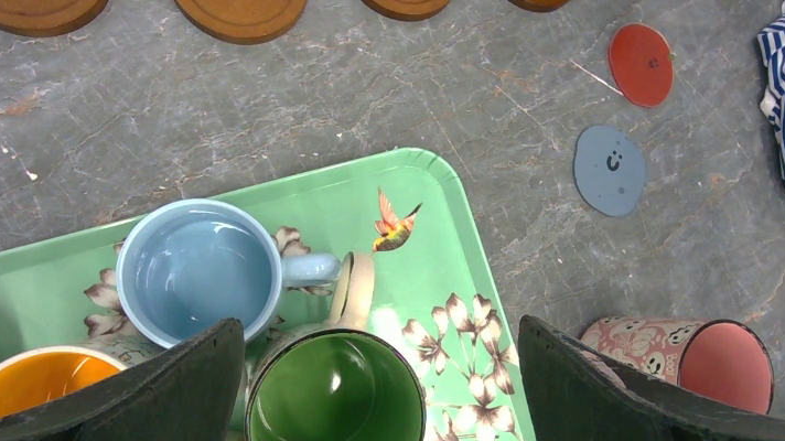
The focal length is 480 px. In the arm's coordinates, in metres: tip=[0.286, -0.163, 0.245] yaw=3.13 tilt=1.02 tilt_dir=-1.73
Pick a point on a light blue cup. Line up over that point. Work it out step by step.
Light blue cup: at (203, 269)
Spot straight below the gripper: (327, 325)
Gap right in the picture: about -0.079 m
Gap up in the picture: about 0.041 m
Picture right, in the arm's axes = (cos(yaw), sin(yaw)) = (cos(3.13), sin(3.13)) = (-1.000, 0.012)
Picture up, in the arm's axes = (-sin(yaw), cos(yaw)) = (-0.012, -1.000)
Move = gap right * picture right + gap up * picture up = -0.079 * (-1.000, 0.012) + 0.041 * (-0.012, -1.000) = (0.079, -0.042) m
New position = tip + move = (0.286, -0.163) + (0.079, -0.042) = (0.365, -0.205) m
Distance to move = sqrt(0.079^2 + (-0.042)^2) = 0.089 m
Lined up already (within 0.02 m)? 0.089 >= 0.02, so no
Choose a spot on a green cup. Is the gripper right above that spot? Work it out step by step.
Green cup: at (336, 402)
Spot straight below the gripper: (327, 325)
Gap right in the picture: about 0.020 m
Gap up in the picture: about -0.059 m
Picture right, in the arm's axes = (cos(yaw), sin(yaw)) = (cos(3.13), sin(3.13)) = (-1.000, 0.012)
Picture up, in the arm's axes = (-sin(yaw), cos(yaw)) = (-0.012, -1.000)
Move = gap right * picture right + gap up * picture up = 0.020 * (-1.000, 0.012) + (-0.059) * (-0.012, -1.000) = (-0.019, 0.059) m
New position = tip + move = (0.286, -0.163) + (-0.019, 0.059) = (0.267, -0.104) m
Distance to move = sqrt((-0.019)^2 + 0.059^2) = 0.062 m
Lined up (within 0.02 m)? 0.062 >= 0.02, so no
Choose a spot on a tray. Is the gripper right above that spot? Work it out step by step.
Tray: at (31, 297)
Spot straight below the gripper: (327, 325)
Gap right in the picture: about -0.191 m
Gap up in the picture: about 0.020 m
Picture right, in the arm's axes = (cos(yaw), sin(yaw)) = (cos(3.13), sin(3.13)) = (-1.000, 0.012)
Picture up, in the arm's axes = (-sin(yaw), cos(yaw)) = (-0.012, -1.000)
Move = gap right * picture right + gap up * picture up = -0.191 * (-1.000, 0.012) + 0.020 * (-0.012, -1.000) = (0.191, -0.022) m
New position = tip + move = (0.286, -0.163) + (0.191, -0.022) = (0.477, -0.185) m
Distance to move = sqrt(0.191^2 + (-0.022)^2) = 0.192 m
Lined up (within 0.02 m)? 0.192 >= 0.02, so no
